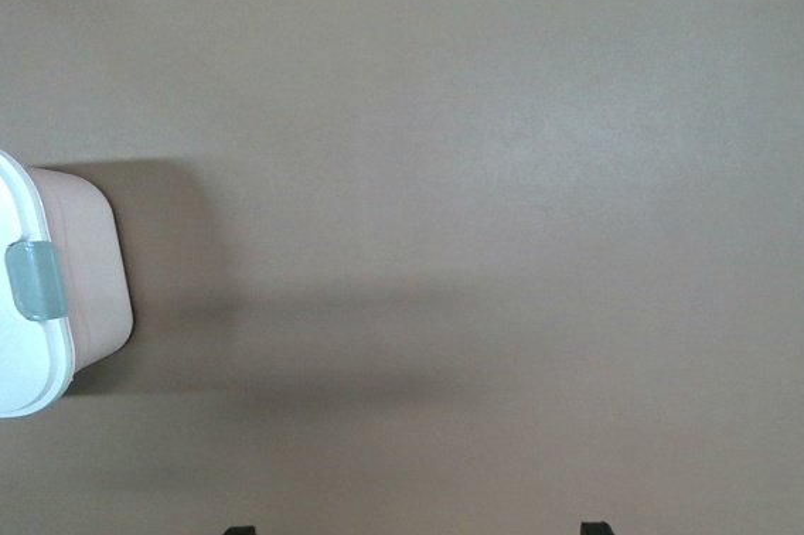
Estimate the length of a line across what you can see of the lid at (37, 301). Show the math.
True size ≈ 19.0 cm
Edge pixels: (37, 193), (37, 409)
Apparent size = 409 - 193 = 216 px
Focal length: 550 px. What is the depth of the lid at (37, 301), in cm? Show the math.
Depth = focal length × true size / apparent size = 550 × 19.0 / 216 = 48.4 cm
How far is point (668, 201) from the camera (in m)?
0.551
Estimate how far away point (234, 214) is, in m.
0.582
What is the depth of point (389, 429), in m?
0.627
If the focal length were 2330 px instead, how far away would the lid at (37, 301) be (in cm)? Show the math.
Depth = focal length × true size / apparent size = 2330 × 19.0 / 216 = 205.0 cm
